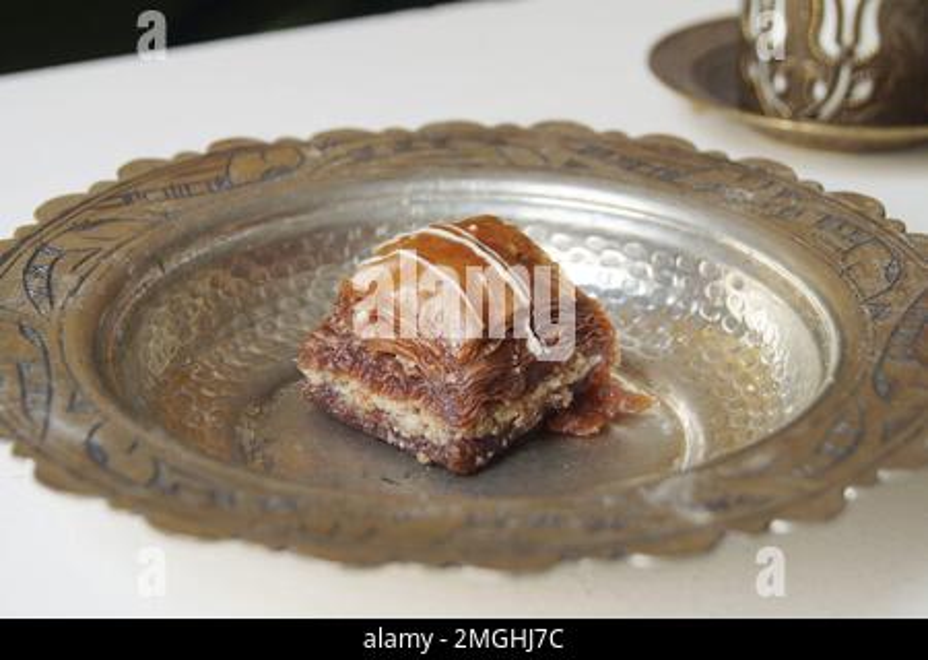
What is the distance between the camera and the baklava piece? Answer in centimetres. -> 36.4 cm
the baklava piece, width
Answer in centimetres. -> 4.3 cm
